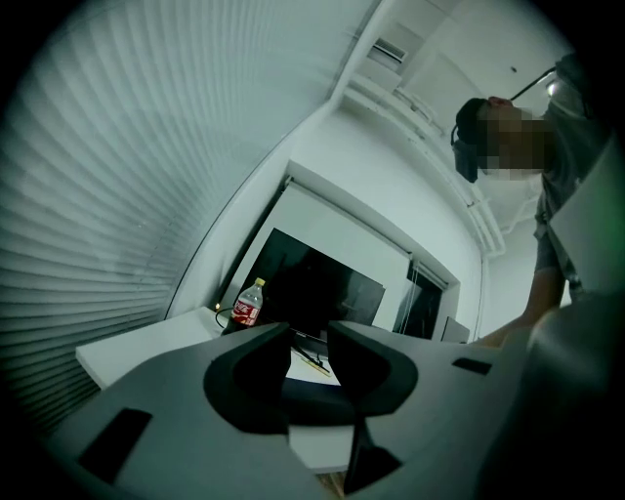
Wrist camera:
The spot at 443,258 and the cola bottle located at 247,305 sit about 1794 millimeters from each other.
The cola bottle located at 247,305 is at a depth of 412 millimeters.
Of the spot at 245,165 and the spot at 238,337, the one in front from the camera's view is the spot at 238,337.
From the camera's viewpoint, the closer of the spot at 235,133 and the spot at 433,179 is the spot at 235,133.
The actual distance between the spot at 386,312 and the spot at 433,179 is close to 1892 millimeters.
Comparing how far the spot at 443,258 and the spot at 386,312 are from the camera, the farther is the spot at 443,258.
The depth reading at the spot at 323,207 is 1100 millimeters.
